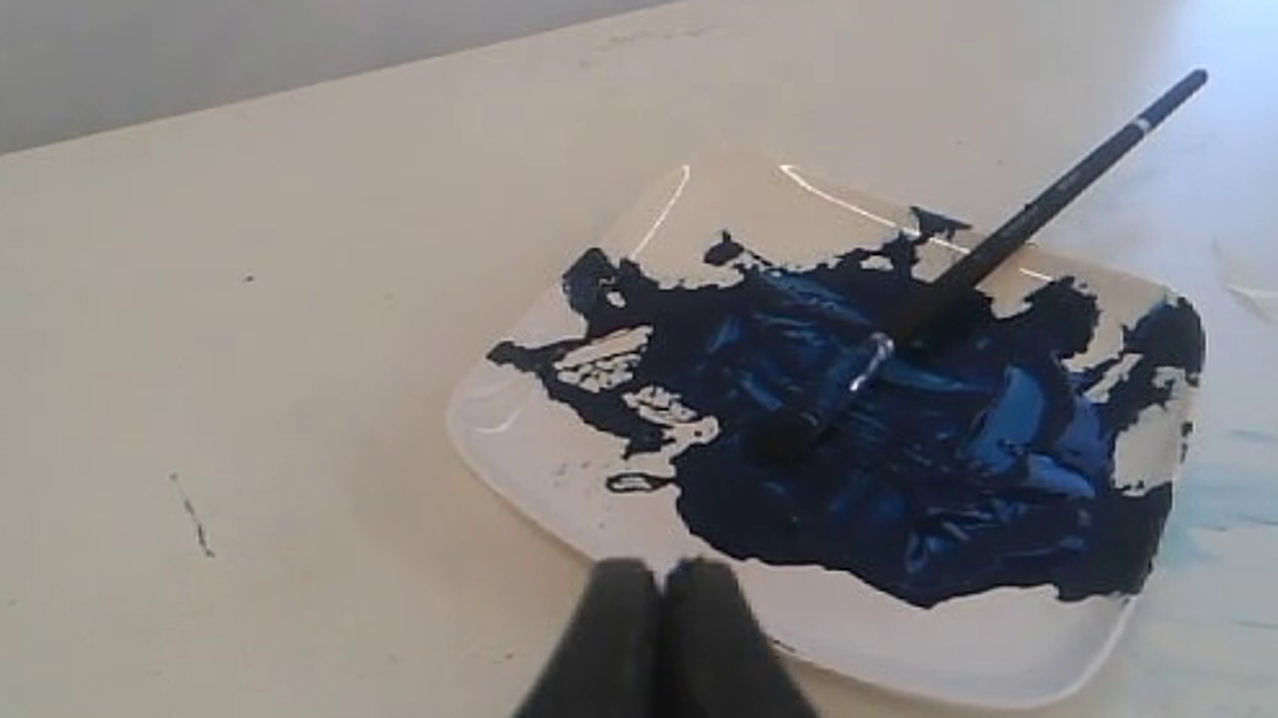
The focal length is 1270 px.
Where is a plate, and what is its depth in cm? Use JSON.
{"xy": [961, 659], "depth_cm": 38.8}
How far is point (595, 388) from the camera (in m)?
0.472
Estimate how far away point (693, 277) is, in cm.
51.8
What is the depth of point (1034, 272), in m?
0.528
